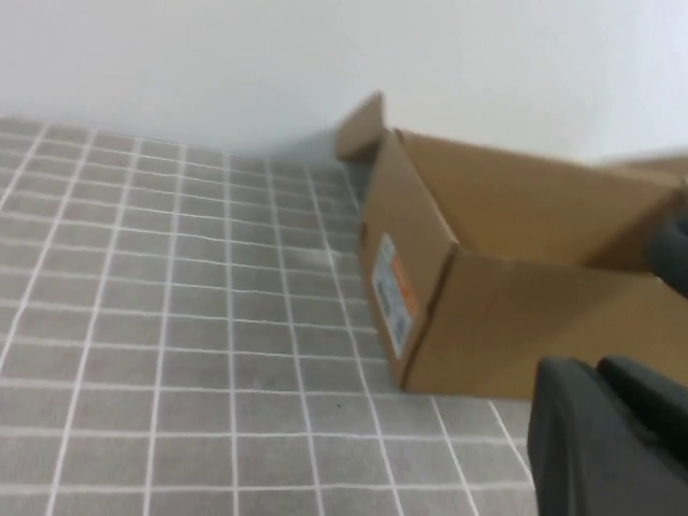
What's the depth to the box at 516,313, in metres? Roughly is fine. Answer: ~0.44 metres
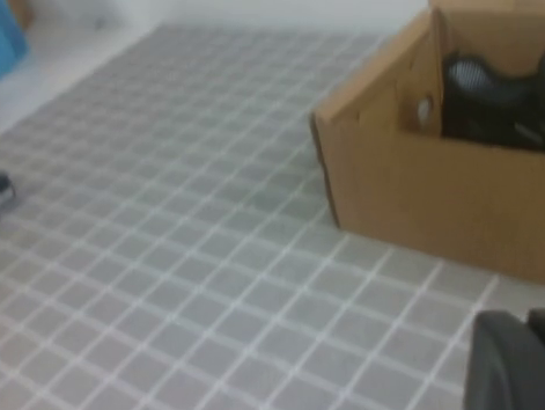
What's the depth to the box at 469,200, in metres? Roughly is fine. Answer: ~0.55 metres
